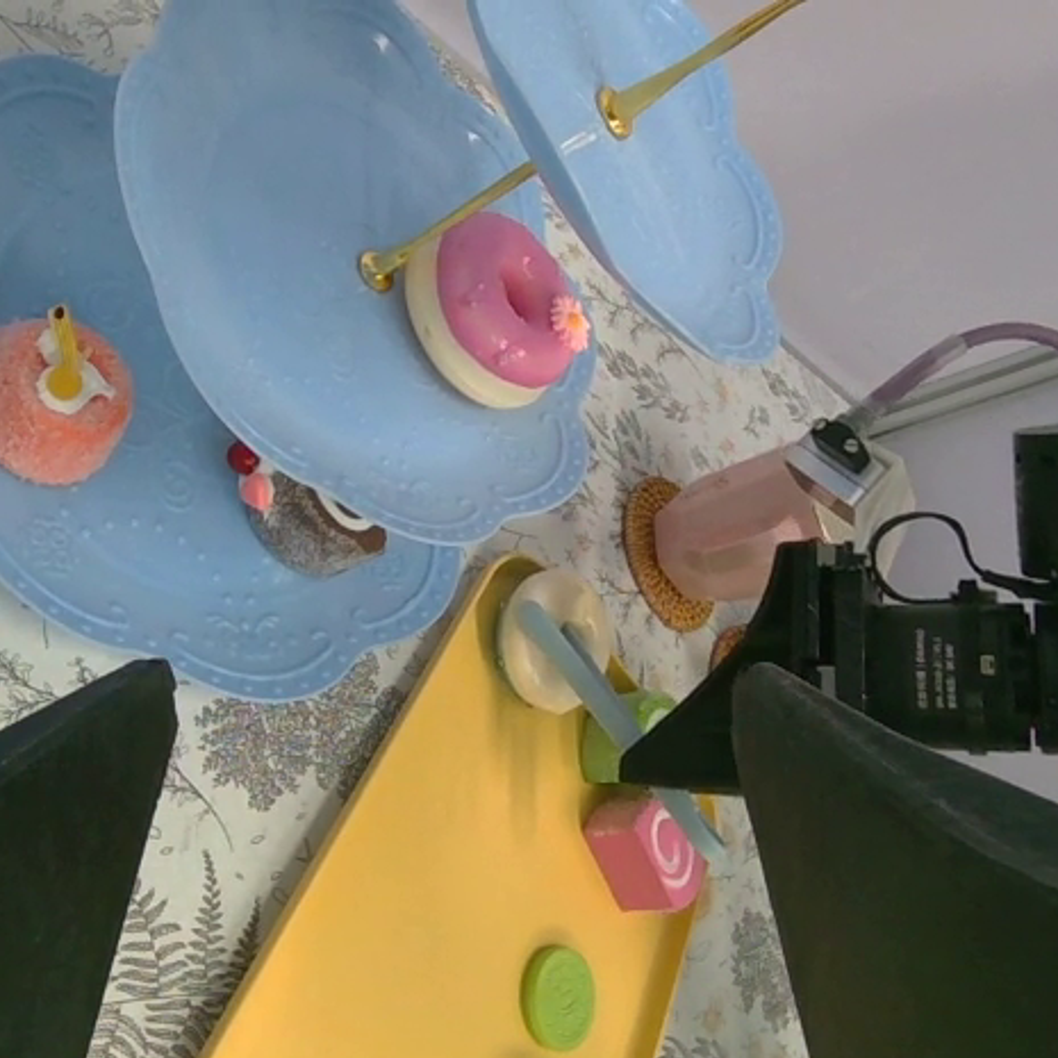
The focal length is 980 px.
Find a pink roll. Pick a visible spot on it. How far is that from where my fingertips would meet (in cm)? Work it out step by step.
Where the fingertips would meet: at (454, 680), depth ≈ 14.9 cm
Pink roll: at (642, 852), depth ≈ 47.7 cm
Forward = object depth - fingertip depth = 47.7 - 14.9 = 32.8 cm
Right of the fingertips ≈ 8.7 cm
Down from the fingertips ≈ 12.5 cm
Straight-line distance = sqrt(forward^2 + right^2 + down^2) = sqrt(32.8^2 + 8.7^2 + 12.5^2) = 36.2 cm
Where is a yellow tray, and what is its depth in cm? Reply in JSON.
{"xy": [453, 881], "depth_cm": 42.5}
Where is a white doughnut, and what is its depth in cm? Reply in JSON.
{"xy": [554, 590], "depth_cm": 48.4}
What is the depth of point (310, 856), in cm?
38.0
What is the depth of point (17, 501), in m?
0.32
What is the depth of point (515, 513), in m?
0.33
